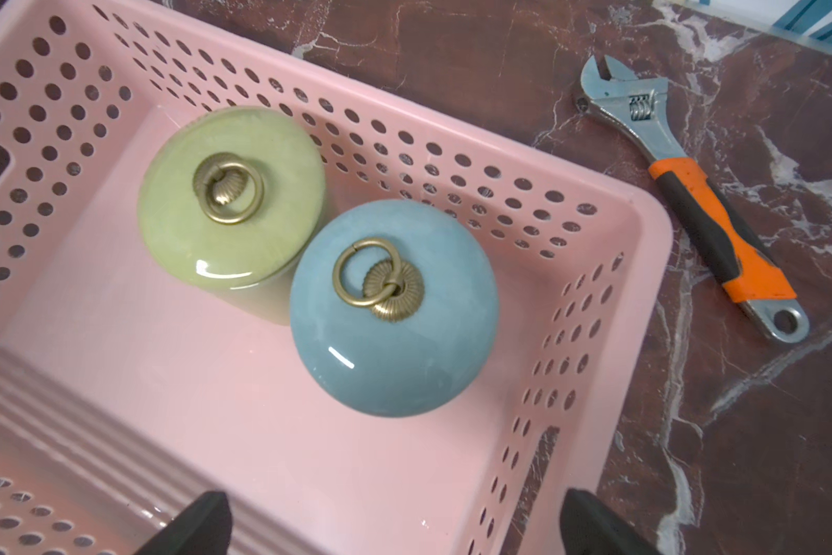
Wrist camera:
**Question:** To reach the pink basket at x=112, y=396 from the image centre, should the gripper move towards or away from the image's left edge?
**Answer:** towards

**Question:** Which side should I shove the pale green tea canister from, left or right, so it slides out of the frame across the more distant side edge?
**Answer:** left

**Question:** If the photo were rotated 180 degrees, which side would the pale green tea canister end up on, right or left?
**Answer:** right

